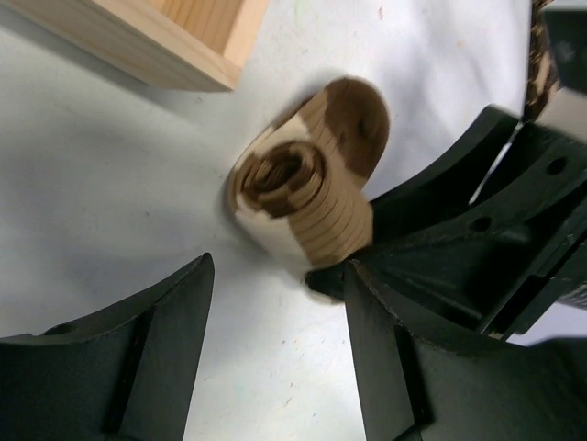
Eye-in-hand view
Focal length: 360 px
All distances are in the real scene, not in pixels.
pixel (x=435, y=236)–pixel (x=361, y=259) distance:
1.3in
camera distance difference pixel (x=577, y=329) vs pixel (x=435, y=236):
17.8in
pixel (x=395, y=285) depth estimate:
6.4in
proximity winner pixel (x=492, y=239) vs pixel (x=373, y=392):
pixel (x=373, y=392)
depth of pixel (x=361, y=259):
6.3in
pixel (x=403, y=224) distance from viewpoint:
7.6in
range pixel (x=492, y=239) to pixel (x=373, y=392):
3.3in
real distance pixel (x=577, y=329) to pixel (x=403, y=224):
24.2in
